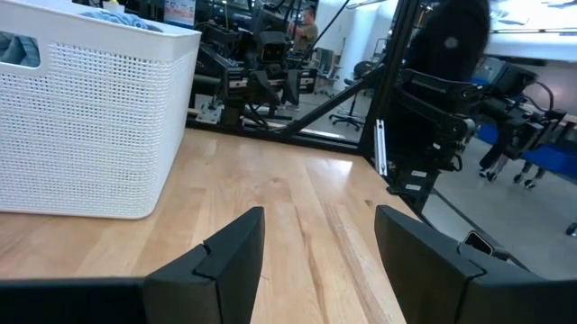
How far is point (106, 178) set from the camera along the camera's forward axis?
31.6cm

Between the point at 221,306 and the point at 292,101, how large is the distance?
50.9 cm

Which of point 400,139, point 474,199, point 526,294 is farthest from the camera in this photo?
point 474,199

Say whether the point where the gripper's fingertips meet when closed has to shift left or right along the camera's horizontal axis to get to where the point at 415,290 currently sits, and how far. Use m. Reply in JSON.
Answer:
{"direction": "right", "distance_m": 0.023}

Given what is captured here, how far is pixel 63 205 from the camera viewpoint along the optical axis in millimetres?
321

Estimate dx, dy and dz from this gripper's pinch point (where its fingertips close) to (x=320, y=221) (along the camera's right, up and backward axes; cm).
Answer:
(3.5, -6.8, -33.6)

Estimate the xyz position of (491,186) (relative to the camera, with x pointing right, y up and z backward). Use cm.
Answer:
(261.7, -28.2, -376.8)

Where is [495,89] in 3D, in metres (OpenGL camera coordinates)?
(0.574, 0.213, -0.811)

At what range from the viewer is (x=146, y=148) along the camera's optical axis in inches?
12.27

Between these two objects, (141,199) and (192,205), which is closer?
(141,199)

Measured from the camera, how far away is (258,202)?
17.97 inches

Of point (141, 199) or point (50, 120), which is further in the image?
point (141, 199)

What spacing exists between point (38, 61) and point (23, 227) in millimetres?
175

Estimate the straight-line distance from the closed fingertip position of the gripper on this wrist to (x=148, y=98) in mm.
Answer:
248

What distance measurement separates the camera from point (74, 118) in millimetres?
280

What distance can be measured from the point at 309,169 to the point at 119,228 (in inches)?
14.96

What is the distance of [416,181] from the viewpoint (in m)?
0.84

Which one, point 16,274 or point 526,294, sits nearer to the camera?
point 526,294

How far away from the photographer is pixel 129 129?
29.5 cm

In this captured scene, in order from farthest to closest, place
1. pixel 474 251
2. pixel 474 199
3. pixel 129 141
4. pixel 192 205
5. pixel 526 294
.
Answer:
1. pixel 474 199
2. pixel 192 205
3. pixel 129 141
4. pixel 474 251
5. pixel 526 294

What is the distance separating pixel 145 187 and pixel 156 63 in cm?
14.3

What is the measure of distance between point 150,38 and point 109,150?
12.5cm

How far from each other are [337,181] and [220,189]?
0.25m

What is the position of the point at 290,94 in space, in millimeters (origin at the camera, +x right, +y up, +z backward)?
(0, 133, -553)

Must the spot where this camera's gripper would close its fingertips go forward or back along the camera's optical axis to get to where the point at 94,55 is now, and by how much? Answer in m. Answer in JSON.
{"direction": "forward", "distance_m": 0.147}

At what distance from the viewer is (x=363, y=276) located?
13.93 inches

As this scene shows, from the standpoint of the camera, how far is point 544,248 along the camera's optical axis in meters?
2.52
